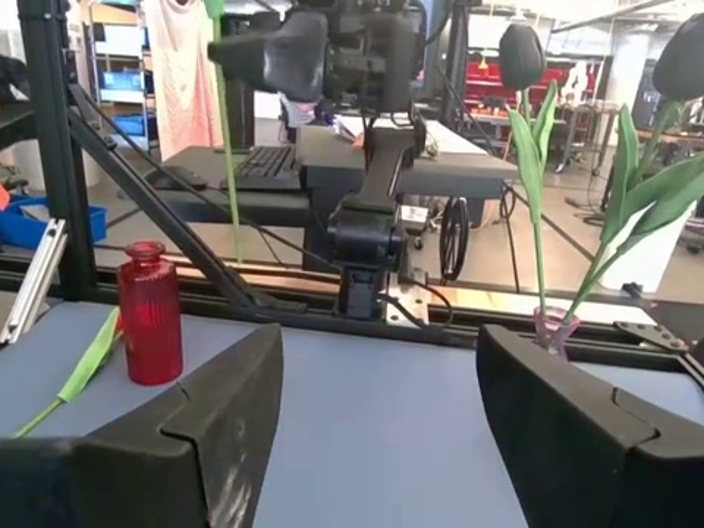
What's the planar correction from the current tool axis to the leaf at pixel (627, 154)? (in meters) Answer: right 0.180, then up 0.015
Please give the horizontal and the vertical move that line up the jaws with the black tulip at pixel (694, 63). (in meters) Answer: right 0.182, then up 0.069
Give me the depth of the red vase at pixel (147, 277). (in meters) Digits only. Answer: 0.420
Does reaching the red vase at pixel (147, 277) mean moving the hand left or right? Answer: left
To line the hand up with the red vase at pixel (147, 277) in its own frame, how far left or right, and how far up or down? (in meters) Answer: left 0.181, then down 0.102
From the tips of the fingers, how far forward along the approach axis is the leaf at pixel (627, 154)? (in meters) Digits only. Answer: 0.223
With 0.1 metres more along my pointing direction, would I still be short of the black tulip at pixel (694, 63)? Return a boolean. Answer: True
